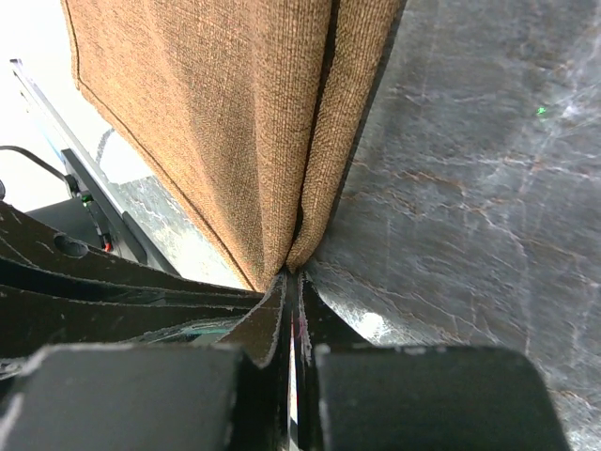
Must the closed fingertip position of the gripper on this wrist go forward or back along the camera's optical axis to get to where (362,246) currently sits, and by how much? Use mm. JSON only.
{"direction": "back", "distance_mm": 29}

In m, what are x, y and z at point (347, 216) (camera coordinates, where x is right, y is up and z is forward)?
(0.016, 0.003, 0.119)

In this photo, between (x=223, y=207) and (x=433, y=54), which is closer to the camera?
(x=433, y=54)

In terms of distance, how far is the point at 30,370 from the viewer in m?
0.033

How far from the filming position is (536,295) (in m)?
0.083

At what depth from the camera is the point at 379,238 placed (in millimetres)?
112

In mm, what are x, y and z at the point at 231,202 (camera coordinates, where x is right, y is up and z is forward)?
(-30, 11, 162)

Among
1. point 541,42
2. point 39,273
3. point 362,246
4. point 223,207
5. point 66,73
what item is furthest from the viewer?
point 66,73

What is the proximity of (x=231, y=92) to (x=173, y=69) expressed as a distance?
0.041 metres

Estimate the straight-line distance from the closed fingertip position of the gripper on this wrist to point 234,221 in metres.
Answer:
0.040

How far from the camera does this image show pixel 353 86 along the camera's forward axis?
0.095m

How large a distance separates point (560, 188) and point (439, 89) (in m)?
0.032

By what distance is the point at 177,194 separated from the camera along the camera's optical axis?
21.1 centimetres

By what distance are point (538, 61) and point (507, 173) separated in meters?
0.022

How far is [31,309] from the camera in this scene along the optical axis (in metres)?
0.084

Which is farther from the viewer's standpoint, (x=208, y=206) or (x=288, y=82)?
(x=208, y=206)

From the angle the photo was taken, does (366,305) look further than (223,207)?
No

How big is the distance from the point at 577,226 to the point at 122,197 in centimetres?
33.1

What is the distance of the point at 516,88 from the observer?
71mm

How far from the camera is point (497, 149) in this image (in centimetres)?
7.8

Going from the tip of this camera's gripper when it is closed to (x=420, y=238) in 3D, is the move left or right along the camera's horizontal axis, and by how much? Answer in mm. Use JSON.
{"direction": "right", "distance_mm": 35}

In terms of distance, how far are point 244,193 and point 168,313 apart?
59 mm

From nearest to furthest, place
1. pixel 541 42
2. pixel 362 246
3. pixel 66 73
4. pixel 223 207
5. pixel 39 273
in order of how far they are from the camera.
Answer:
pixel 541 42 < pixel 39 273 < pixel 362 246 < pixel 223 207 < pixel 66 73

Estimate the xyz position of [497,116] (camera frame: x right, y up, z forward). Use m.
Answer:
(0.041, 0.023, 0.076)

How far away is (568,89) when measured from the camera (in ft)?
0.214

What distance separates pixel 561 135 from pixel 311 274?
9.7 centimetres

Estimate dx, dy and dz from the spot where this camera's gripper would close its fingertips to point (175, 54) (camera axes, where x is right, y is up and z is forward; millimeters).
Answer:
(-49, 91, 1)
